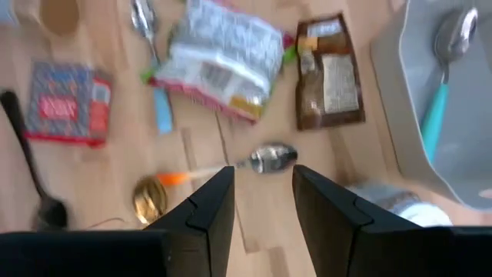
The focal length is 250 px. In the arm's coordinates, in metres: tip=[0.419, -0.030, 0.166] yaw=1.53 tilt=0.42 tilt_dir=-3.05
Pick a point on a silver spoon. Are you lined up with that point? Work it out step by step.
Silver spoon: pixel (268, 160)
Spot straight below the gripper: (263, 163)
Error right in the picture ≈ 0.006 m
Error up in the picture ≈ 0.003 m
Picture right, in the arm's axes = (cos(yaw), sin(yaw)) = (cos(1.53), sin(1.53)) = (0.041, 0.999)
Picture up, in the arm's axes = (-sin(yaw), cos(yaw)) = (-0.999, 0.041)
Move = error right * picture right + error up * picture up = 0.006 * (0.041, 0.999) + 0.003 * (-0.999, 0.041) = (-0.003, 0.006) m
Goal = tip + move = (0.419, -0.030) + (-0.003, 0.006) = (0.416, -0.024) m
Distance to move = sqrt((-0.003)^2 + 0.006^2) = 0.007 m
Lined up (within 0.02 m)? 0.007 < 0.02, so yes
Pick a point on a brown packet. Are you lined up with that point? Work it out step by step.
Brown packet: pixel (329, 73)
Spot straight below the gripper: (263, 163)
Error right in the picture ≈ 0.072 m
Error up in the picture ≈ 0.099 m
Picture right, in the arm's axes = (cos(yaw), sin(yaw)) = (cos(1.53), sin(1.53)) = (0.041, 0.999)
Picture up, in the arm's axes = (-sin(yaw), cos(yaw)) = (-0.999, 0.041)
Move = error right * picture right + error up * picture up = 0.072 * (0.041, 0.999) + 0.099 * (-0.999, 0.041) = (-0.096, 0.076) m
Goal = tip + move = (0.419, -0.030) + (-0.096, 0.076) = (0.323, 0.046) m
Distance to move = sqrt((-0.096)^2 + 0.076^2) = 0.122 m
Lined up (within 0.02 m)? 0.122 >= 0.02, so no
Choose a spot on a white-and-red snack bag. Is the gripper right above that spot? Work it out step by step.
White-and-red snack bag: pixel (219, 57)
Spot straight below the gripper: (263, 163)
Error right in the picture ≈ -0.040 m
Error up in the picture ≈ 0.098 m
Picture right, in the arm's axes = (cos(yaw), sin(yaw)) = (cos(1.53), sin(1.53)) = (0.041, 0.999)
Picture up, in the arm's axes = (-sin(yaw), cos(yaw)) = (-0.999, 0.041)
Move = error right * picture right + error up * picture up = -0.040 * (0.041, 0.999) + 0.098 * (-0.999, 0.041) = (-0.100, -0.036) m
Goal = tip + move = (0.419, -0.030) + (-0.100, -0.036) = (0.319, -0.066) m
Distance to move = sqrt((-0.100)^2 + (-0.036)^2) = 0.106 m
Lined up (within 0.02 m)? 0.106 >= 0.02, so no
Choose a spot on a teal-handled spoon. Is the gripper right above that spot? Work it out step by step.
Teal-handled spoon: pixel (441, 77)
Spot straight below the gripper: (263, 163)
Error right in the picture ≈ 0.203 m
Error up in the picture ≈ 0.098 m
Picture right, in the arm's axes = (cos(yaw), sin(yaw)) = (cos(1.53), sin(1.53)) = (0.041, 0.999)
Picture up, in the arm's axes = (-sin(yaw), cos(yaw)) = (-0.999, 0.041)
Move = error right * picture right + error up * picture up = 0.203 * (0.041, 0.999) + 0.098 * (-0.999, 0.041) = (-0.090, 0.207) m
Goal = tip + move = (0.419, -0.030) + (-0.090, 0.207) = (0.329, 0.177) m
Distance to move = sqrt((-0.090)^2 + 0.207^2) = 0.226 m
Lined up (within 0.02 m)? 0.226 >= 0.02, so no
